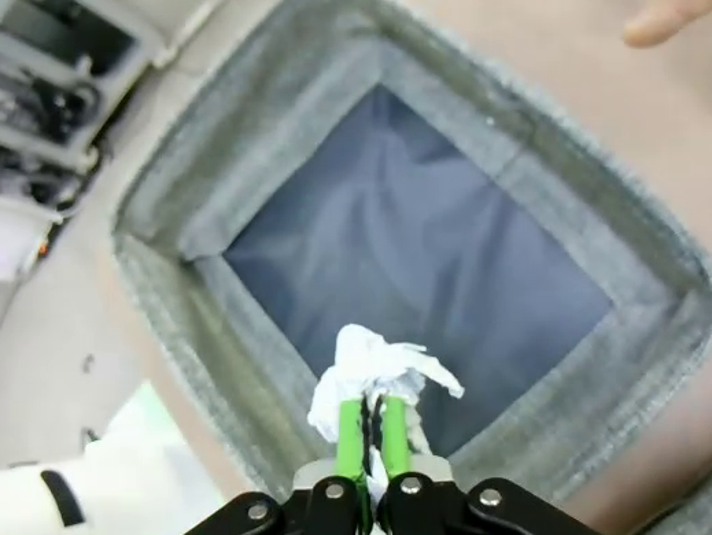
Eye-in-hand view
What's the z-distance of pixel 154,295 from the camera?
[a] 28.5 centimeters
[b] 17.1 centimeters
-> [a]
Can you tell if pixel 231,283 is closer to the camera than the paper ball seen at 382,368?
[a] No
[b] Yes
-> [a]
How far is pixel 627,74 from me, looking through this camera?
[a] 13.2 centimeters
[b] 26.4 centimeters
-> [b]
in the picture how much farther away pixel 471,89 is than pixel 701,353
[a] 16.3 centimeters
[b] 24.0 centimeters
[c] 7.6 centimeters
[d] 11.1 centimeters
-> [d]
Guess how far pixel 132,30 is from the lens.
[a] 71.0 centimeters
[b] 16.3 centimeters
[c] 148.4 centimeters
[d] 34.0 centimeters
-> [c]
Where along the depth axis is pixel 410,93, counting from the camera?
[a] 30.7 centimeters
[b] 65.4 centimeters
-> [a]
